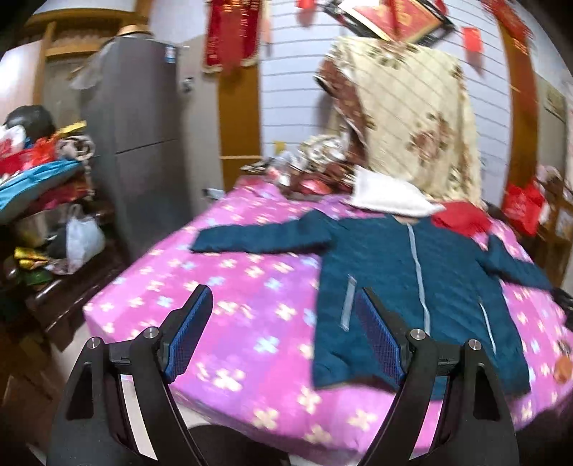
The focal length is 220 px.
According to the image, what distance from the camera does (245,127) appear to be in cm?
138.0

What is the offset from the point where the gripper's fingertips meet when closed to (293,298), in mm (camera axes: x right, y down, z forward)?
(22, 103, 330)

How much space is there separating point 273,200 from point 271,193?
0.096m

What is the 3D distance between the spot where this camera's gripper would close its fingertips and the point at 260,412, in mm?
247

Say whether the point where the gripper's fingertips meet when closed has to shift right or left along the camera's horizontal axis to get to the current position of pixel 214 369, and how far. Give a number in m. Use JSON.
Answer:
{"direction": "left", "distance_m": 0.114}

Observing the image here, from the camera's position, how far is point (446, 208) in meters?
0.742

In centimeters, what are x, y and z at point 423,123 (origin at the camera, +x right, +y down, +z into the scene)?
(76.0, -60.4, 90.7)

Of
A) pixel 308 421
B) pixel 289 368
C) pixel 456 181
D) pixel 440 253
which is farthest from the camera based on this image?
pixel 456 181

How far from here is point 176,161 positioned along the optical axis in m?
1.352

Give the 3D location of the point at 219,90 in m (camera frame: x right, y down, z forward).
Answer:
(-0.457, -1.027, 1.289)

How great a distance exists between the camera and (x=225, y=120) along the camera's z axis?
1.394 metres

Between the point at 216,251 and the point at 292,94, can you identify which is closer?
the point at 216,251

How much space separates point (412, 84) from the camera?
831 mm

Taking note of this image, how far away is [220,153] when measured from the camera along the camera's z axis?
1.525 metres

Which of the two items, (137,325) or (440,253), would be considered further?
(440,253)

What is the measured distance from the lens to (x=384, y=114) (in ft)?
3.210

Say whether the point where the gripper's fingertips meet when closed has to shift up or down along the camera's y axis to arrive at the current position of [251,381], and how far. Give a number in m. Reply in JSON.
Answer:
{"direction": "down", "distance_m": 0.195}

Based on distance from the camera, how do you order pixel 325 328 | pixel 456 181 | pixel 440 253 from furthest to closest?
pixel 456 181 → pixel 440 253 → pixel 325 328

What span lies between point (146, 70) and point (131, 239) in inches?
40.04

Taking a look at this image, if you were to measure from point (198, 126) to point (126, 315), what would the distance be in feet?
5.113

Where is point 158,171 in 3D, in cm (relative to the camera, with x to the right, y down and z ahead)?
(-78.7, -39.6, 119.8)

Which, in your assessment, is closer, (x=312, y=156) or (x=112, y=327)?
(x=112, y=327)

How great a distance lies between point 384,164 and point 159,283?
4.027 ft

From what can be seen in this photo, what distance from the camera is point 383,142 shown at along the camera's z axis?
1.065 m

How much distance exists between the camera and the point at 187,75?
4.329 feet

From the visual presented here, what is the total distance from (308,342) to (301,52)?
60.03 inches

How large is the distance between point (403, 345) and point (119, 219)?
1377mm
